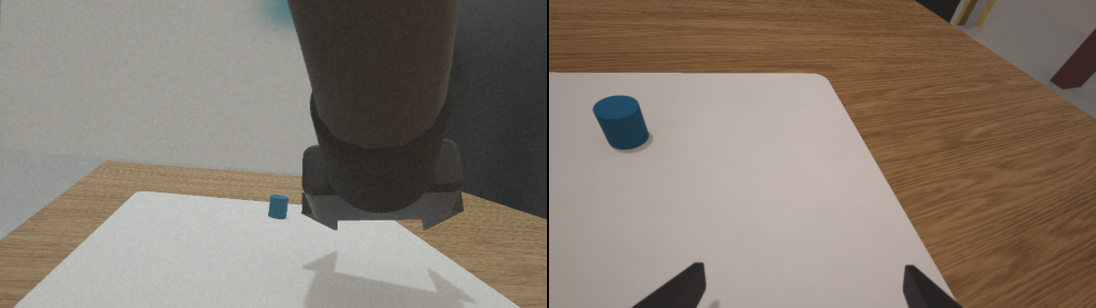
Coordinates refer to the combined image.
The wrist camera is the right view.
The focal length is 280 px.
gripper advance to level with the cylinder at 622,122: 6.3 centimeters
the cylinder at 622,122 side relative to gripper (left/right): left
